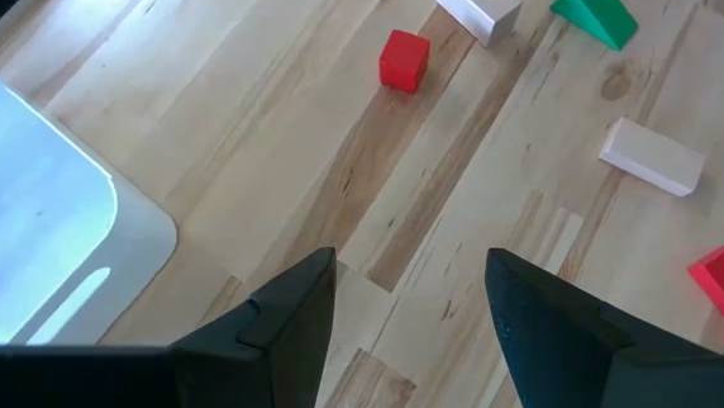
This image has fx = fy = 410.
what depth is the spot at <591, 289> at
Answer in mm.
Approximately 264 millimeters.
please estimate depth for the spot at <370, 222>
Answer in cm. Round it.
It's about 29 centimeters away.
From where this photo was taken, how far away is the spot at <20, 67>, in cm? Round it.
35 centimeters, roughly.
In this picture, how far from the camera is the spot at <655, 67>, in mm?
300 millimeters from the camera.
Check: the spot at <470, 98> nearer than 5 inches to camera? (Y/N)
N
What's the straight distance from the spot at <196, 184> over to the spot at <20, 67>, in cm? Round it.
Estimated: 19 centimeters.
